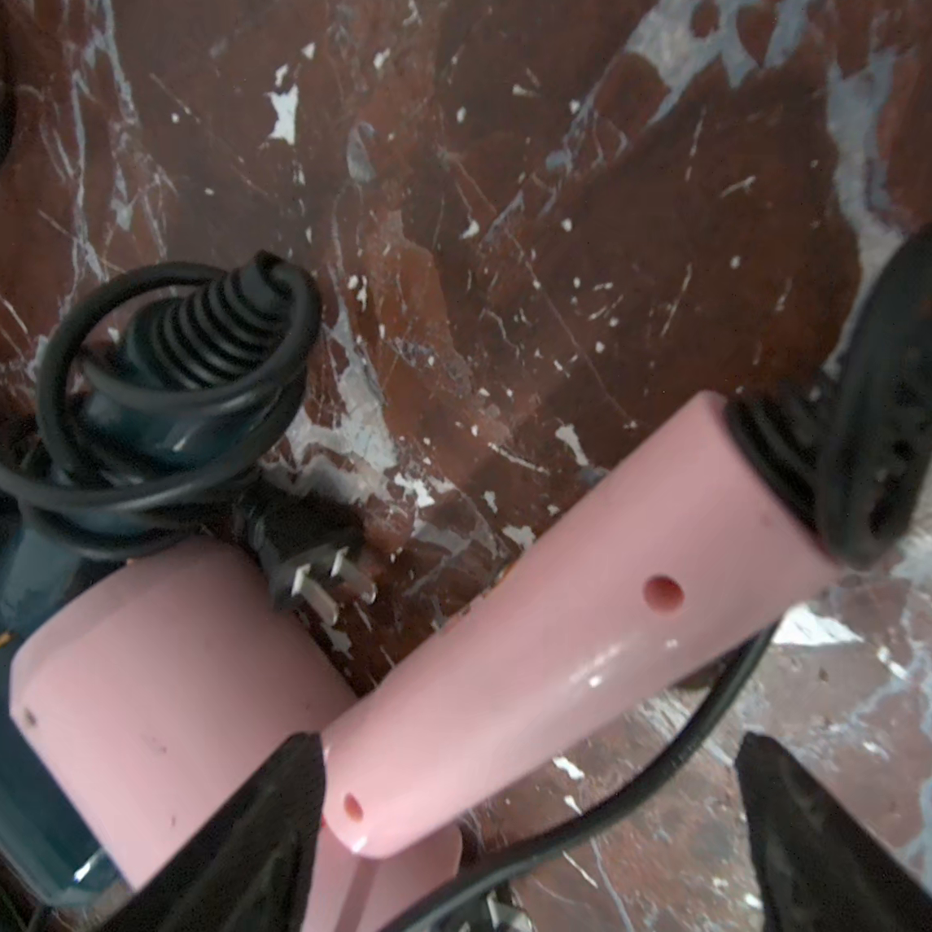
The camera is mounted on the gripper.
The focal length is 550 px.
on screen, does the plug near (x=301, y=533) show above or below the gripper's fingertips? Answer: above
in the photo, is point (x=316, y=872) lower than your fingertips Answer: yes
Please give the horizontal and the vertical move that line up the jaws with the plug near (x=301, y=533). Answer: 6.3 centimetres left; 0.0 centimetres up
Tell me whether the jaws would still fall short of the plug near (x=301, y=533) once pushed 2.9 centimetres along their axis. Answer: yes
